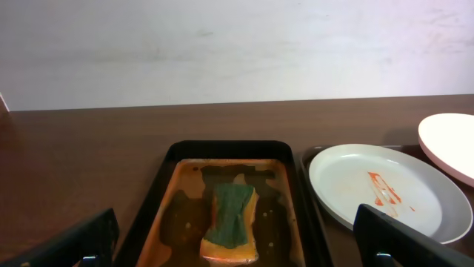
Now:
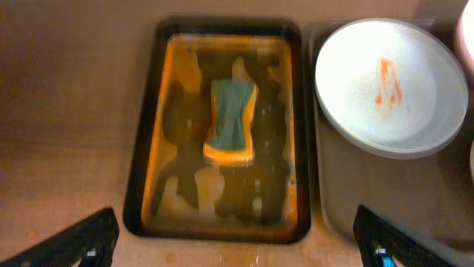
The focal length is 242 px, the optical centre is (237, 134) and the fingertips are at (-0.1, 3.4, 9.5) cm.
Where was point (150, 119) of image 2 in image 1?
[148, 222]
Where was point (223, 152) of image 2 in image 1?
[222, 248]
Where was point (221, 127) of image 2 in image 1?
[221, 221]
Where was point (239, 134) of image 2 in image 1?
[240, 228]
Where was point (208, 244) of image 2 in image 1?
out of view
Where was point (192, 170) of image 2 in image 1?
out of view
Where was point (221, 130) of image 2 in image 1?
[221, 224]
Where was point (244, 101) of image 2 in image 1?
[245, 202]
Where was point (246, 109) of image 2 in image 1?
[246, 209]
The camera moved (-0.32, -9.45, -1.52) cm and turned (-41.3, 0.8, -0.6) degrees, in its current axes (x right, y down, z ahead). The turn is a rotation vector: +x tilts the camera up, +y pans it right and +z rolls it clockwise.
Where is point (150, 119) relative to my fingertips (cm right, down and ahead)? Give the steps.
Same point in image 1: (148, 222)
Lens distortion: small
Corrected for the turn = (148, 222) rotated by (41.3, -0.8, 0.6) degrees = (143, 39)
Parallax in y = 39 - 119 = -80 px
Pixels from centre = 39 - 134 = -95 px
Depth = (focal length * move down - pixels from centre * move ahead) / parallax = (242 * (-9.45) - (-95) * (-1.52)) / (-80) = (-2286.9 - 144.4) / (-80) = -2431.3 / (-80) = 30.4 cm
Right of the camera = (x - centre x) * depth / focal length = (150 - 237) * 30.4 / 242 = -10.9 cm
Down from the camera = (y - centre y) * depth / focal length = (119 - 134) * 30.4 / 242 = -1.9 cm
Offset = (right, down, depth) - fingertips = (-10.9, -1.9, 30.4) - (-0.1, 3.4, 9.5) = (-10.8, -5.3, 20.9) cm
Would the fingertips close on that exact spot? no
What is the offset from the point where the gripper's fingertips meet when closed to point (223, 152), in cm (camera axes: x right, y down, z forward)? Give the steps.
Same point in image 1: (222, 248)
Lens distortion: small
Corrected for the turn = (222, 248) rotated by (41.3, -0.8, 0.6) degrees = (219, 64)
Parallax in y = 64 - 152 = -88 px
Pixels from centre = 64 - 134 = -70 px
Depth = (focal length * move down - pixels from centre * move ahead) / parallax = (242 * (-9.45) - (-70) * (-1.52)) / (-88) = (-2286.9 - 106.4) / (-88) = -2393.3 / (-88) = 27.2 cm
Right of the camera = (x - centre x) * depth / focal length = (223 - 237) * 27.2 / 242 = -1.6 cm
Down from the camera = (y - centre y) * depth / focal length = (152 - 134) * 27.2 / 242 = 2.0 cm
Offset = (right, down, depth) - fingertips = (-1.6, 2.0, 27.2) - (-0.1, 3.4, 9.5) = (-1.5, -1.4, 17.7) cm
Would the fingertips close on that exact spot? no
